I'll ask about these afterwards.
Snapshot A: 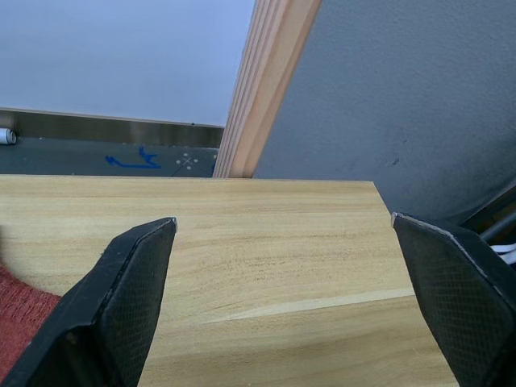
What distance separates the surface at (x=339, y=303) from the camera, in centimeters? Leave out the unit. 18.9
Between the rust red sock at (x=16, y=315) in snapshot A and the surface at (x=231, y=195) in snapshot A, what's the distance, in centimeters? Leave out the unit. 13.4
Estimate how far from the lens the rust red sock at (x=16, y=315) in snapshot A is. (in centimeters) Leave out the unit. 14.3
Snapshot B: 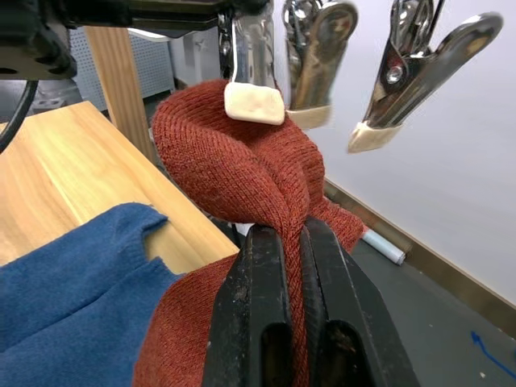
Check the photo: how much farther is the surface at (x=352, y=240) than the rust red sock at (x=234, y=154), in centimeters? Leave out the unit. 2.1
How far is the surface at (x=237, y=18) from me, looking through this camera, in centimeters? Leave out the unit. 11.3
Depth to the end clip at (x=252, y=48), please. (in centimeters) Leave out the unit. 11.3
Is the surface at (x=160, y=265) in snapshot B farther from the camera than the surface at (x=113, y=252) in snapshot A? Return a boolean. true
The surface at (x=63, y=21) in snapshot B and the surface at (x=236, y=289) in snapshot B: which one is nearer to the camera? surface at (x=236, y=289) in snapshot B
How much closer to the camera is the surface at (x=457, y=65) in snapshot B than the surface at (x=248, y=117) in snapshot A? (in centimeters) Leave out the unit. 11.1
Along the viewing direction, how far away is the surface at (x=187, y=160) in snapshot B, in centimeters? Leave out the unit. 9.2
